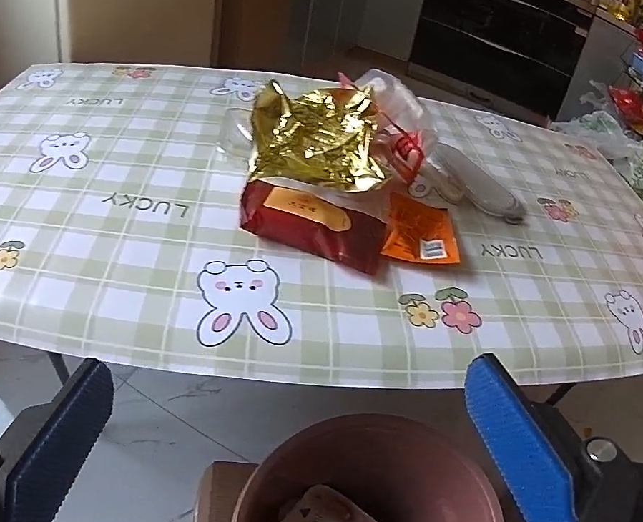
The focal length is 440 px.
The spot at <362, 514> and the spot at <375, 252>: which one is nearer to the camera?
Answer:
The spot at <375, 252>
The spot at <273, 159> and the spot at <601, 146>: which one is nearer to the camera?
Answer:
The spot at <273, 159>
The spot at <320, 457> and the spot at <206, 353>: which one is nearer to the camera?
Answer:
The spot at <206, 353>
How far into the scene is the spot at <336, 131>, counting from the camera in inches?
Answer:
17.0 inches
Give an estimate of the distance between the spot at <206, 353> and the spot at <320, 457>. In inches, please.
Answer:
8.0 inches
